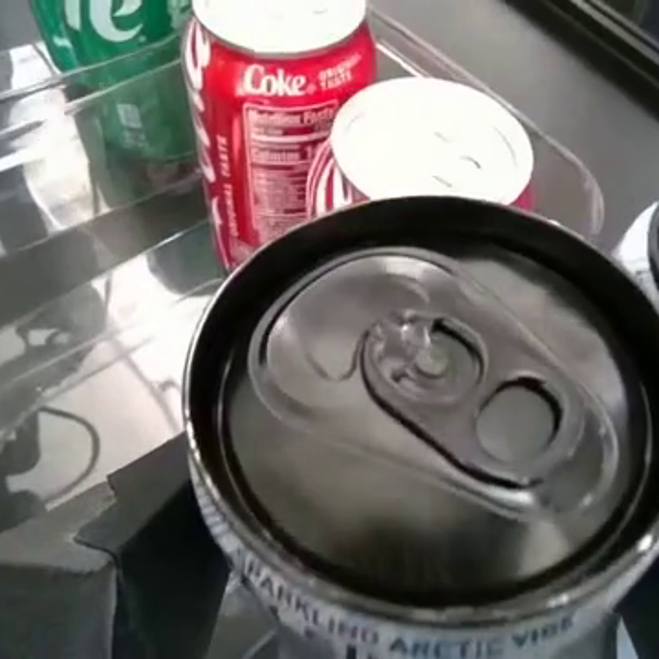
Where is the red cans near column 279, row 110 relative to my fingertips, in my own frame? Roughly is fine.
Left 3 cm, then up 6 cm, then forward 11 cm.
As viewed from the wrist camera, by how much is the silver-grey can near column 438, row 412 above or below the gripper's line? Roughly is fine.
Up 2 cm.
Looking at this photo, what's the depth of the silver-grey can near column 438, row 412? Roughly is fine.
About 7 cm.
